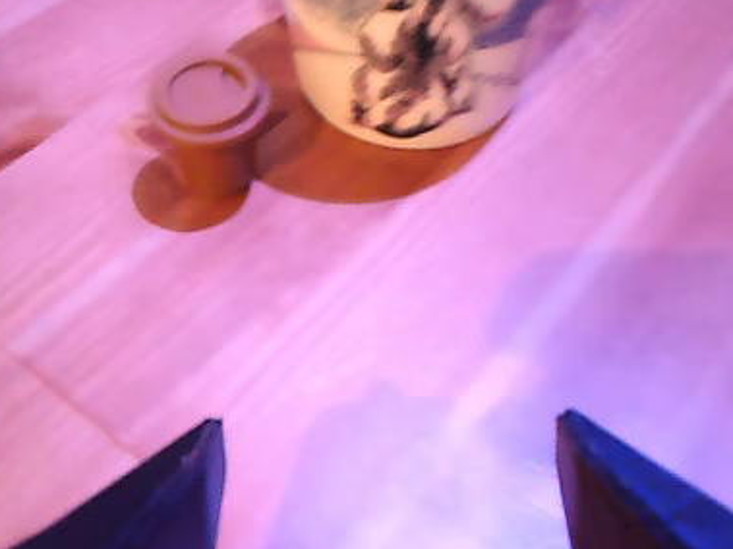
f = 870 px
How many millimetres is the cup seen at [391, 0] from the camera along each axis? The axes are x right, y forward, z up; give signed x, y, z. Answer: (9, 207, 59)
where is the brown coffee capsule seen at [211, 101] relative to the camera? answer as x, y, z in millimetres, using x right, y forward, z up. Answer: (-36, 222, 38)
